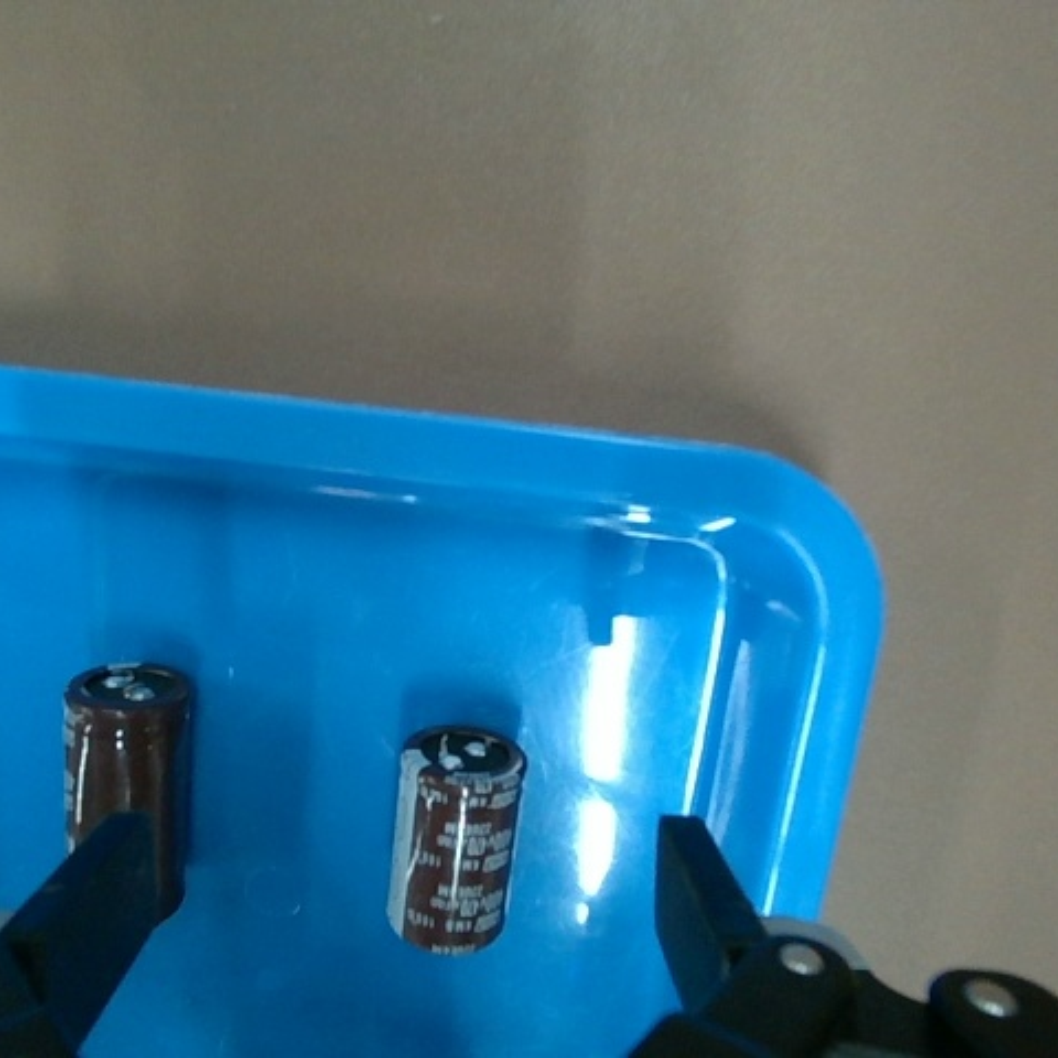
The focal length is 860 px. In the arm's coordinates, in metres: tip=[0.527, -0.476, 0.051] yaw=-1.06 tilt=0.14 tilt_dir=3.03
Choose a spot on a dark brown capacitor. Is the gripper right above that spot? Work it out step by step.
Dark brown capacitor: pixel (457, 838)
Where the gripper would land: (424, 786)
Error right in the image ≈ 0.008 m
Error up in the image ≈ -0.011 m
Image right, in the arm's axes = (cos(yaw), sin(yaw)) = (cos(-1.06), sin(-1.06)) = (0.489, -0.872)
Image up, in the arm's axes = (-sin(yaw), cos(yaw)) = (0.872, 0.489)
Move = error right × image right + error up × image up = 0.008 × (0.489, -0.872) + (-0.011) × (0.872, 0.489) = (-0.006, -0.012) m
Goal = tip + move = (0.527, -0.476) + (-0.006, -0.012) = (0.521, -0.488) m
Length of the move = √((-0.006)² + (-0.012)²) = 0.013 m
Lined up (within 0.02 m)? 0.013 < 0.02, so yes
